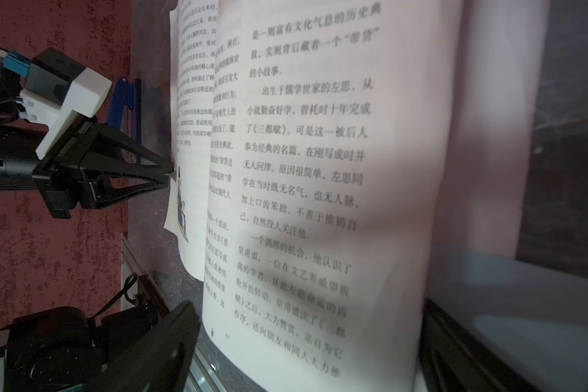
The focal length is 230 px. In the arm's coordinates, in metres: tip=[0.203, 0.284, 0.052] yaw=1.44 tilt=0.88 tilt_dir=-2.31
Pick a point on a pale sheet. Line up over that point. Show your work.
Pale sheet: at (532, 301)
Going straight down, the gripper lands at: (313, 309)
Error right in the picture ≈ 0.067 m
Error up in the picture ≈ 0.014 m
Picture right, in the arm's axes = (cos(yaw), sin(yaw)) = (cos(1.44), sin(1.44)) = (0.130, 0.991)
Picture up, in the arm's axes = (-sin(yaw), cos(yaw)) = (-0.991, 0.130)
Move = error right × picture right + error up × picture up = 0.067 × (0.130, 0.991) + 0.014 × (-0.991, 0.130) = (-0.005, 0.068) m
New position = tip + move = (0.203, 0.284) + (-0.005, 0.068) = (0.198, 0.352) m
Length of the move = √((-0.005)² + 0.068²) = 0.068 m
Lined up already (within 0.02 m)? 0.068 ≥ 0.02, so no
